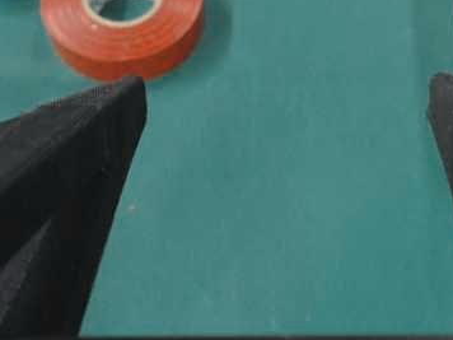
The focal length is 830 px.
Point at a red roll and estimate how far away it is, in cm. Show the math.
Pixel: (145, 46)
Opposite edges: (41, 8), (201, 8)
Apparent size = 201 - 41 = 160 px
Real size ≈ 7.1 cm
Depth = focal length · real size / apparent size = 830 · 7.1 / 160 = 36.8 cm
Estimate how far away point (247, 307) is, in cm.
31.5
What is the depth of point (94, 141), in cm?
12.9
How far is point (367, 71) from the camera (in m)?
0.378
